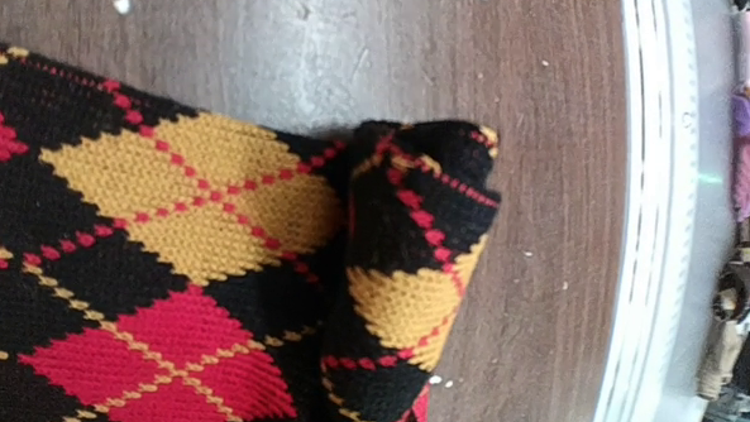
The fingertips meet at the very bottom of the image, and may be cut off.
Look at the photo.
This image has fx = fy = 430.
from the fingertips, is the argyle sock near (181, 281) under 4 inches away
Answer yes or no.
Yes

